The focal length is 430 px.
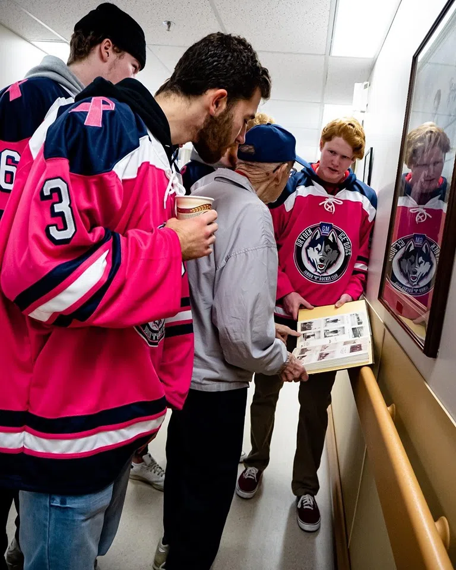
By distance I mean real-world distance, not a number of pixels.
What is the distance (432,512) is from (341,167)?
1.49 m

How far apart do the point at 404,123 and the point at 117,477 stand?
4.78 ft

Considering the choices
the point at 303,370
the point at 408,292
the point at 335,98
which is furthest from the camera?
the point at 335,98

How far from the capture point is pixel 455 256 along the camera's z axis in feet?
3.25

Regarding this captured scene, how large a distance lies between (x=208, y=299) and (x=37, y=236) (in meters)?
0.72

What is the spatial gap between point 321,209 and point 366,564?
1.41 metres

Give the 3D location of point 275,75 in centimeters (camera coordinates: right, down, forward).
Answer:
(42, -187, 388)

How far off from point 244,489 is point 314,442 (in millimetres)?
469

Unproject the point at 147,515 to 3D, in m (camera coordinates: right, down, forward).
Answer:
(-0.38, 1.10, 2.06)

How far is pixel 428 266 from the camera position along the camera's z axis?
1115 millimetres

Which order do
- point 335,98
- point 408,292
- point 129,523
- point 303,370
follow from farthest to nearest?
point 335,98 > point 129,523 > point 303,370 > point 408,292

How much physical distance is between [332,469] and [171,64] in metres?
3.68

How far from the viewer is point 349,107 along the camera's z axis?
14.9 feet

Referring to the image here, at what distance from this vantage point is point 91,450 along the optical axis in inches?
33.2

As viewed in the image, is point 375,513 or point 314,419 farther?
point 314,419

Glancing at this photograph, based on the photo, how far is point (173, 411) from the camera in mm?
1452

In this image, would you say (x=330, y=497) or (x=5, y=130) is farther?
(x=330, y=497)

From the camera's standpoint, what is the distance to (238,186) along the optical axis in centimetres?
137

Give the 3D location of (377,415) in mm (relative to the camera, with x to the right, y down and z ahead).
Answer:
(409, 357, 1186)

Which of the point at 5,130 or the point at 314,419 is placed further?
the point at 314,419

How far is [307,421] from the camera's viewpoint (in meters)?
2.14

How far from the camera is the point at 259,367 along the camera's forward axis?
4.67 ft

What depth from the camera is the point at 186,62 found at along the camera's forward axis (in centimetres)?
103
